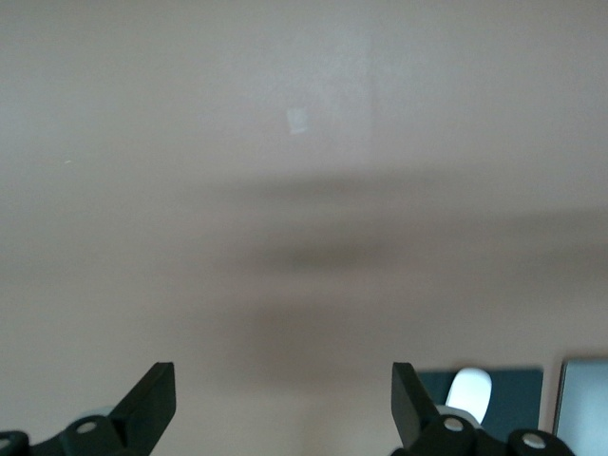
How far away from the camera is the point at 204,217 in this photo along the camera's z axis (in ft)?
1.693

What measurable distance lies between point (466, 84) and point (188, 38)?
34.4 centimetres

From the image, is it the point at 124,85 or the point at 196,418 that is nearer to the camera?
the point at 124,85

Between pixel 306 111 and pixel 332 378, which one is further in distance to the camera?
pixel 332 378

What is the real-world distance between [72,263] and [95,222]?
80 mm

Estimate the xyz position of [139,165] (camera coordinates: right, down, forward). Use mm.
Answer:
(-230, -91, 502)

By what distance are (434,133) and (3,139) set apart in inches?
22.90

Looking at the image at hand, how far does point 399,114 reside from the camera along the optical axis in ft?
1.505

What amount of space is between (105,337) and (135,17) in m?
0.468

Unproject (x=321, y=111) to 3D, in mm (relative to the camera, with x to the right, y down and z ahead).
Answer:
(18, -152, 464)

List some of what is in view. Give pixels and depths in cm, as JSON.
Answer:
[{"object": "mouse", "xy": [468, 388], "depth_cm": 54.8}]

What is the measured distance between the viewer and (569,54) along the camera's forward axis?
42.5cm

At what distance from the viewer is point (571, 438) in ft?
1.879

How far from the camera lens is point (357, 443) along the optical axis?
0.613m

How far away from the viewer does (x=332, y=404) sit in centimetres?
59.3

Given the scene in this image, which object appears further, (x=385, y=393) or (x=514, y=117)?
(x=385, y=393)

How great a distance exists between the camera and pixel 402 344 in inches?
21.74

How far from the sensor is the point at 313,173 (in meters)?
0.488
